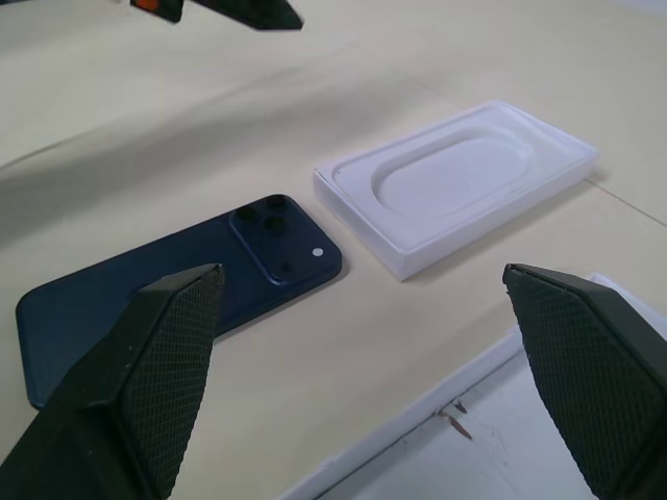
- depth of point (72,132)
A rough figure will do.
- about 0.34 m
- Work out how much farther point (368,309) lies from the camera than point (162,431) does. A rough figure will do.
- about 0.14 m
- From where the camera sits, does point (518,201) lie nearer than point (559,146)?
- yes
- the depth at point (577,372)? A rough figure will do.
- about 0.07 m
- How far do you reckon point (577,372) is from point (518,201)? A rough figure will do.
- about 0.19 m
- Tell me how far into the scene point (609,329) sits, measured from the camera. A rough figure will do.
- about 0.07 m
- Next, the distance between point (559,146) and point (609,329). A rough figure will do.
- about 0.26 m
